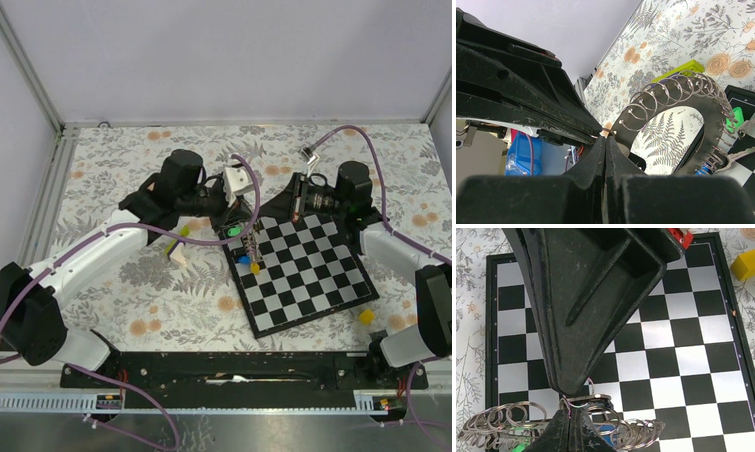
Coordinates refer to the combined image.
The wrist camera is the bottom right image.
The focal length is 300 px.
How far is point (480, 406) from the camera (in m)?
0.371
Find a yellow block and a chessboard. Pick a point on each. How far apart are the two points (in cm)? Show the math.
Yellow block: at (747, 265), depth ≈ 37.9 cm
Chessboard: at (686, 362), depth ≈ 35.1 cm
Gap across the image ≈ 15.5 cm
Depth gap = 37.9 − 35.1 = 2.8 cm
Straight-line distance = √(gap across the image² + depth gap²) = √(15.5² + 2.8²) = 15.8 cm
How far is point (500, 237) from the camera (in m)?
0.439
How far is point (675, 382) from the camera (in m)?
0.346
